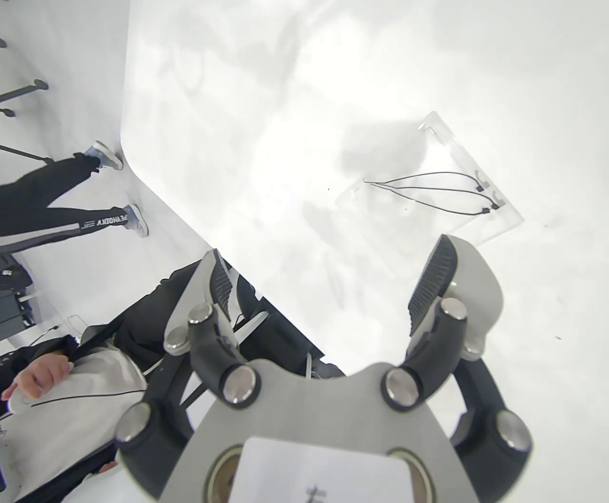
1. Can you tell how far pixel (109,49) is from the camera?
It's about 121.4cm away.
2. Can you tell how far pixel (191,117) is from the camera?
It's about 26.0cm away.
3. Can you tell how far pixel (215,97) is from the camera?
It's about 23.9cm away.
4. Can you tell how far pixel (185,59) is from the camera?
It's about 23.7cm away.
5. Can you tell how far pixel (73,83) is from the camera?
It's about 141.3cm away.
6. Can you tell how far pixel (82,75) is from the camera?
It's about 135.9cm away.
